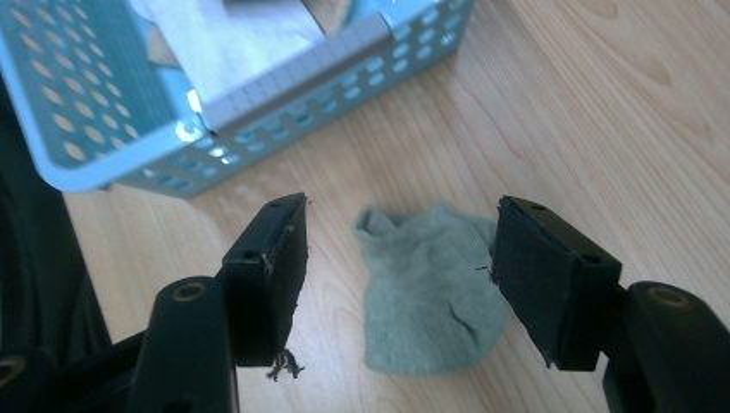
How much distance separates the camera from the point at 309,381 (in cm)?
20.1

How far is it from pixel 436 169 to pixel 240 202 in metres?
0.12

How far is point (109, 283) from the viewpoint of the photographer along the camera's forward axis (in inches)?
8.63

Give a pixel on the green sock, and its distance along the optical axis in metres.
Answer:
(427, 286), 0.202 metres

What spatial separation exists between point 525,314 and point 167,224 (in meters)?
0.21

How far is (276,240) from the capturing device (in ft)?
0.26

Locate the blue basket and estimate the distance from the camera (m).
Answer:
[284, 85], 0.141 m

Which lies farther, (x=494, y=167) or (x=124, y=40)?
(x=124, y=40)

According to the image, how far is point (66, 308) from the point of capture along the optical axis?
253 millimetres

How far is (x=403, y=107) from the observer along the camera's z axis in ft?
0.73

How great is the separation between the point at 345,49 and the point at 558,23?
0.16m

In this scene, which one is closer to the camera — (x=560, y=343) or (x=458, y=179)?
(x=560, y=343)

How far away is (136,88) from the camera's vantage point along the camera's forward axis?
235 millimetres

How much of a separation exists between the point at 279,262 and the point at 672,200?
0.727ft

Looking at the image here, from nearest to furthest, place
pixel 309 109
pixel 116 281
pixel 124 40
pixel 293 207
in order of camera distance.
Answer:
pixel 293 207 → pixel 309 109 → pixel 116 281 → pixel 124 40

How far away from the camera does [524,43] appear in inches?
8.78

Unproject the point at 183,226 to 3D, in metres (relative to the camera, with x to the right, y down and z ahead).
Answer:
(-0.107, 0.012, 0.222)

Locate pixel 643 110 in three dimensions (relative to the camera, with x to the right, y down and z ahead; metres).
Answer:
(0.158, -0.054, 0.210)

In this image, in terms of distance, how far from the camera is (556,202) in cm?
20.6
